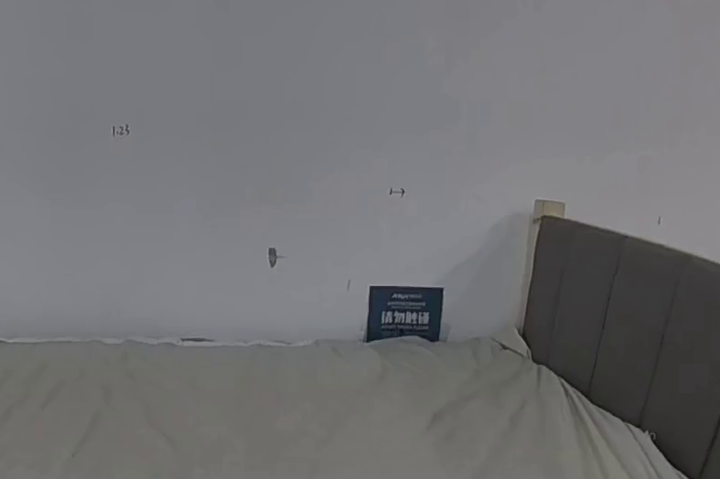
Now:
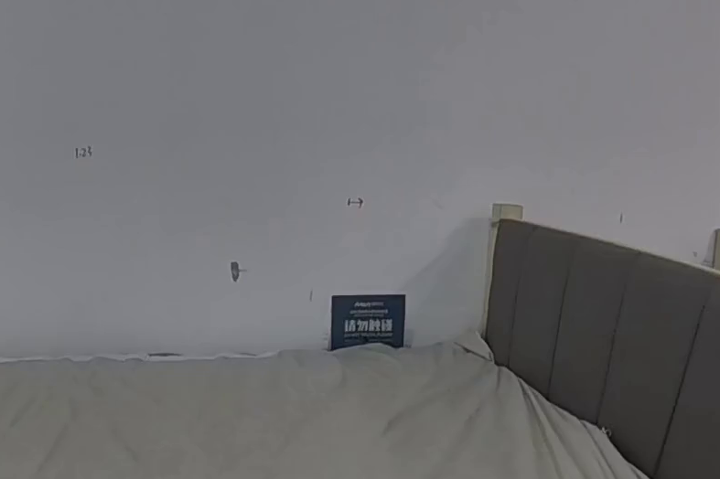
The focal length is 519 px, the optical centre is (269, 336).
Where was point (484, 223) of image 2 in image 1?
[526, 219]
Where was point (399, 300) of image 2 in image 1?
[437, 293]
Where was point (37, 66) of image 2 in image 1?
[74, 42]
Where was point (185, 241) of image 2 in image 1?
[222, 225]
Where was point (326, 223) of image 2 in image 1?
[366, 212]
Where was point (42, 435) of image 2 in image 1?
[74, 419]
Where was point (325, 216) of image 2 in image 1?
[365, 205]
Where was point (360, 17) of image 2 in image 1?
[407, 5]
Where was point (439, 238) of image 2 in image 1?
[479, 232]
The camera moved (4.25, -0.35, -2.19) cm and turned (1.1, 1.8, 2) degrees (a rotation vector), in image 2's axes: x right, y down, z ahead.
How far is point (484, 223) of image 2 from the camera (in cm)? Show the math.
Match in image 1: (526, 219)
Lens distortion: too large to triangulate
Estimated depth ≈ 116.2 cm
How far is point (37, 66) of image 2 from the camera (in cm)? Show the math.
Match in image 1: (74, 42)
Lens distortion: too large to triangulate
Estimated depth ≈ 100.3 cm
